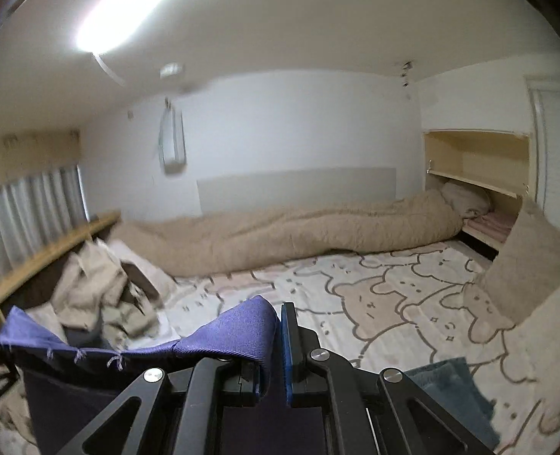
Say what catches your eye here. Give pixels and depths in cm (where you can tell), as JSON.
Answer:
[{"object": "tan duvet", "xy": [293, 230], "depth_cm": 105.4}, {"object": "purple garment", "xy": [232, 330]}, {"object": "folded teal garment", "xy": [449, 391], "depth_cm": 32.6}, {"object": "bed sheet", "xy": [388, 292], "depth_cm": 81.4}]

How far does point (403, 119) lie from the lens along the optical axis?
1.156m

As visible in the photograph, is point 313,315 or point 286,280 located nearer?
point 313,315

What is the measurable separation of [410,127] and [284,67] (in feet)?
2.623

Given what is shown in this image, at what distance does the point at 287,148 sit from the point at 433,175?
930 mm

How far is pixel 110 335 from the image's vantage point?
55.1 cm

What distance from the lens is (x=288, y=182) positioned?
1255 millimetres

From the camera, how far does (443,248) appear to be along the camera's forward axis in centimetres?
99.6

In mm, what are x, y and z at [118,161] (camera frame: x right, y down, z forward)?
(-970, -428, 1150)

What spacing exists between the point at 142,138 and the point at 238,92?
602 millimetres

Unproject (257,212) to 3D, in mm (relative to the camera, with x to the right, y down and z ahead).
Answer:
(-118, -76, 1232)

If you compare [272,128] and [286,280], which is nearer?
[286,280]

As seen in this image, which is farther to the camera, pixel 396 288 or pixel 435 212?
pixel 435 212

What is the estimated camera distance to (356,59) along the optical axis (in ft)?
3.026

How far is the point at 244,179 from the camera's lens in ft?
4.072

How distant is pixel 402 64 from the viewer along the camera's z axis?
0.910m

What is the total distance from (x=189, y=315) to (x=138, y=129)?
3.513 feet

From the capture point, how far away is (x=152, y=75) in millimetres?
799
